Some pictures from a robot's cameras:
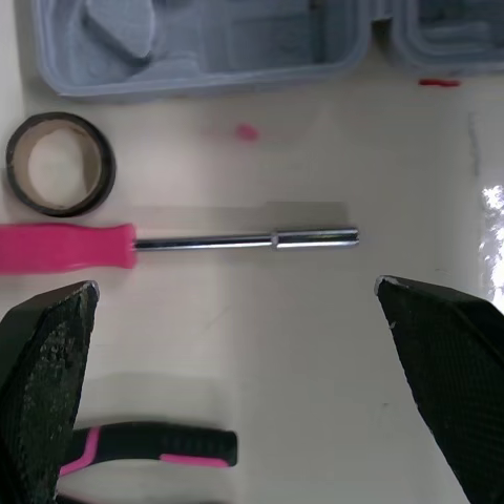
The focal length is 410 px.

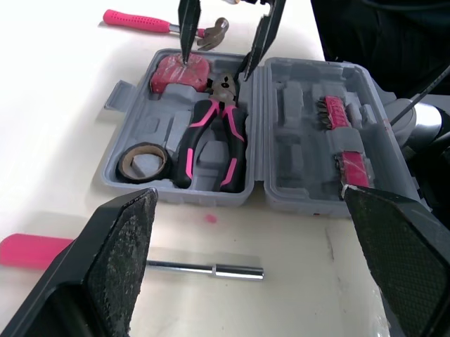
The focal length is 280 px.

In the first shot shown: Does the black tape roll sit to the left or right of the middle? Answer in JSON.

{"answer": "left"}

